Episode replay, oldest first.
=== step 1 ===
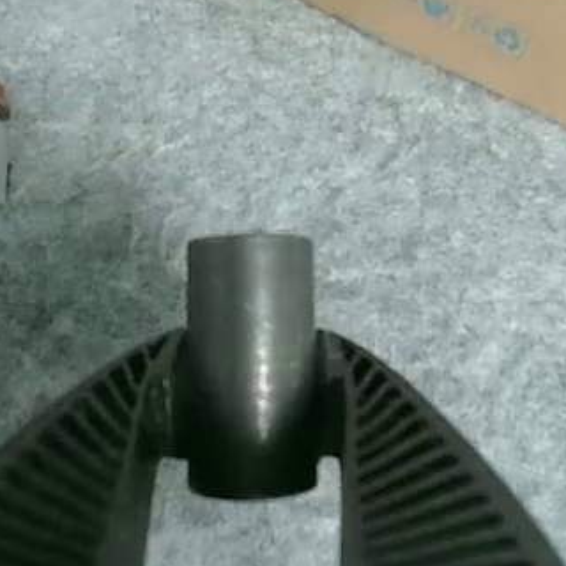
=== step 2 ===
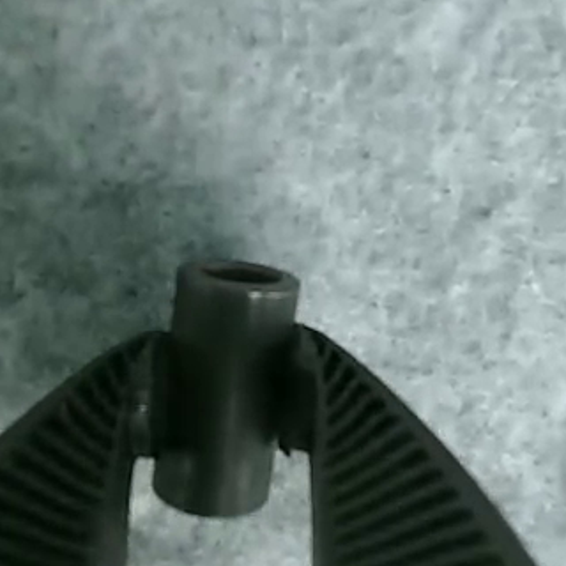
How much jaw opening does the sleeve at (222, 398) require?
Approximately 2.1 centimeters.
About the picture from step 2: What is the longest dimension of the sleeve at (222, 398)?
Roughly 3.8 centimeters.
